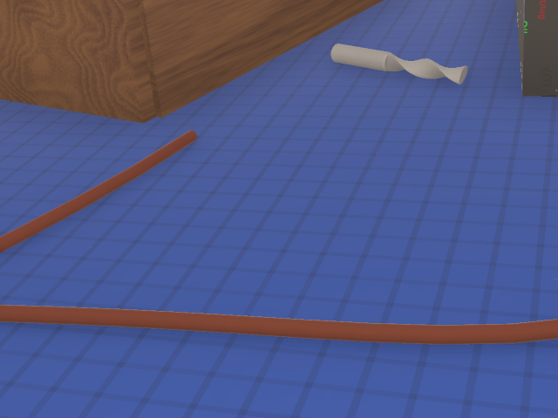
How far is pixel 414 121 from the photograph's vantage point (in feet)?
1.251

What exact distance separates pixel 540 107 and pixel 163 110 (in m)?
0.167

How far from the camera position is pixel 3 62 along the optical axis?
1.476 feet

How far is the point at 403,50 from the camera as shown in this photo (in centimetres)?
47.1

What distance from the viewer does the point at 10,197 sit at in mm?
351

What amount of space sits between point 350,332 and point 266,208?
9.0cm

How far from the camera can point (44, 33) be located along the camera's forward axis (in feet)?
1.390

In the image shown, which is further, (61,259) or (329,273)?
(61,259)

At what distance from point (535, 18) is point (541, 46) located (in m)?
0.012

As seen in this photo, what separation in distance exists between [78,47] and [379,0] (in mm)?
224

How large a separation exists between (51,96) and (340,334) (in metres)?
0.252

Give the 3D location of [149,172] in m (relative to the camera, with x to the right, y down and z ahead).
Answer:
(-0.051, -0.014, 0.359)

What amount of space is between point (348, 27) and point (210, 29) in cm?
11.6

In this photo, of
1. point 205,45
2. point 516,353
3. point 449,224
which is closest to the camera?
point 516,353

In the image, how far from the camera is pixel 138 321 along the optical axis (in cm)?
25.6

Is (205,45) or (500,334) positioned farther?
(205,45)

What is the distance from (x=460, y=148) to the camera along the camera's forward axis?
13.83 inches

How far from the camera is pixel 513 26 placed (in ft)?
1.612

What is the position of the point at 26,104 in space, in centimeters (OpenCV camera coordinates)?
(-12.6, -5.2, 45.2)

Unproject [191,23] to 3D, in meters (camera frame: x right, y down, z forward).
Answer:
(-0.041, -0.086, 0.421)

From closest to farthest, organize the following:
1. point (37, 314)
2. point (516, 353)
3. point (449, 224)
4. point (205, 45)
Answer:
point (516, 353), point (37, 314), point (449, 224), point (205, 45)

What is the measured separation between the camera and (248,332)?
0.248m

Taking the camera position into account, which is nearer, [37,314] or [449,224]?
[37,314]
